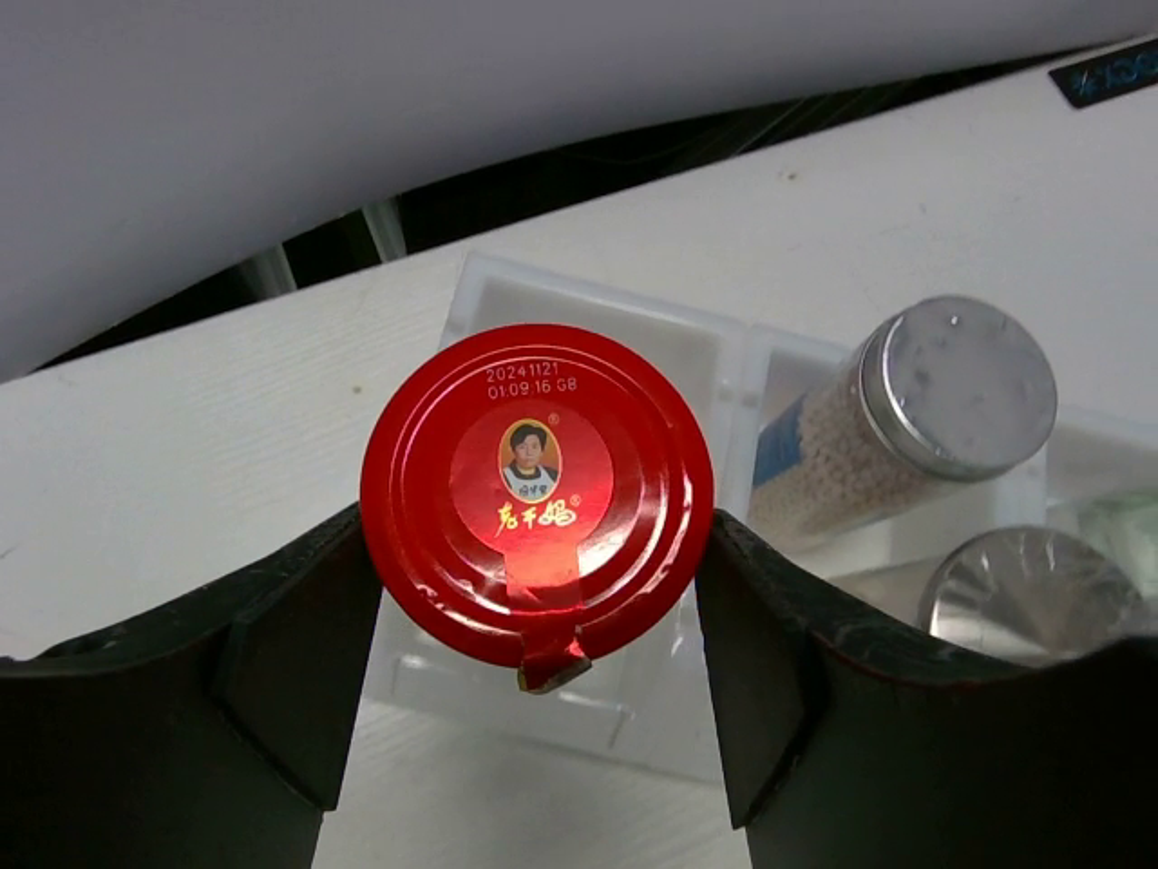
width of the red lid in centimetres?
Answer: About 6.3 centimetres.
What depth would a depth sensor at the camera report for the red lid in centimetres?
Answer: About 12.9 centimetres.
